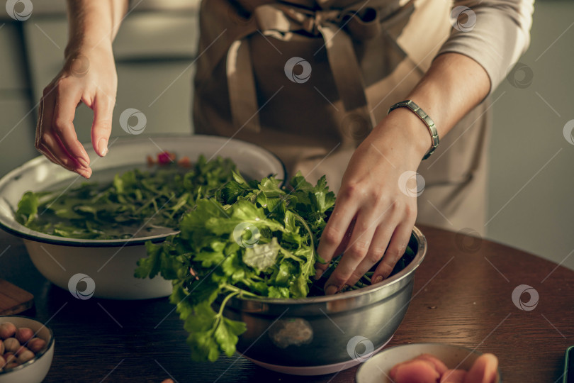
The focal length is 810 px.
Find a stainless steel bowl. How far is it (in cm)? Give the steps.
Position in the image: (326, 323)
Edges: (239, 352), (411, 295)
Apparent size = √((411 − 239)² + (352 − 295)²) = 181 px
True size ≈ 21.0 cm
Depth = focal length × true size ÷ apparent size = 810 × 21.0 ÷ 181 = 94.0 cm
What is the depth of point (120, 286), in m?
1.127
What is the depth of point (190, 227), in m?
0.933
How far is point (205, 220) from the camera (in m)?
0.930
